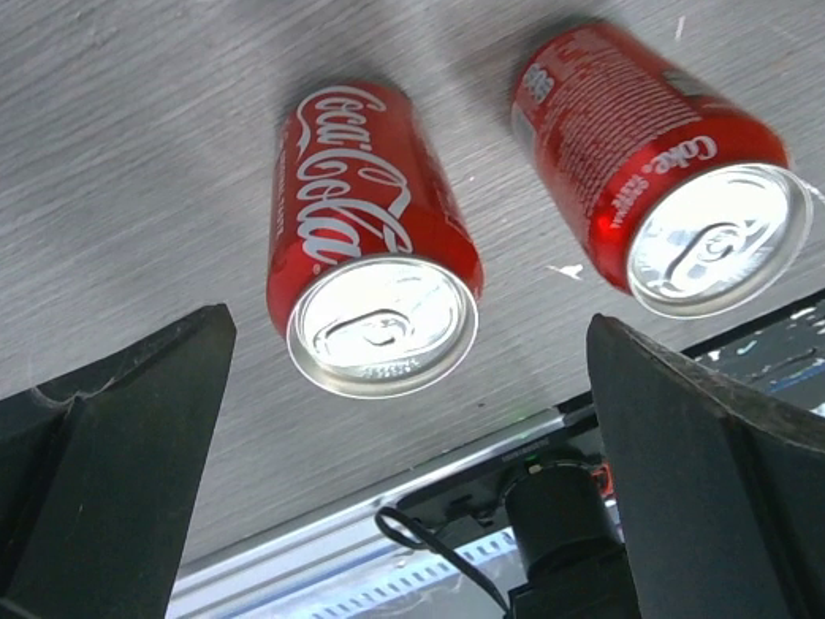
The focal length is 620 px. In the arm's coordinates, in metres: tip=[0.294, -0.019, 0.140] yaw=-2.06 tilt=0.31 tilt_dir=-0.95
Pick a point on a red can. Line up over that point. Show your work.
Red can: pixel (376, 271)
Spot straight below the gripper: (399, 273)
Gap right in the image: about -0.006 m
Gap up in the image: about 0.003 m
Image right, in the arm's axes = (cos(yaw), sin(yaw)) = (cos(-2.06), sin(-2.06)) = (-0.470, -0.883)
Image up, in the arm's axes = (-sin(yaw), cos(yaw)) = (0.883, -0.470)
Move = gap right * image right + gap up * image up = -0.006 * (-0.470, -0.883) + 0.003 * (0.883, -0.470) = (0.005, 0.004) m
New position = tip + move = (0.294, -0.019) + (0.005, 0.004) = (0.299, -0.015) m
Length of the move = sqrt(0.005^2 + 0.004^2) = 0.006 m
Already lined up (within 0.02 m)? 0.006 < 0.02, so yes
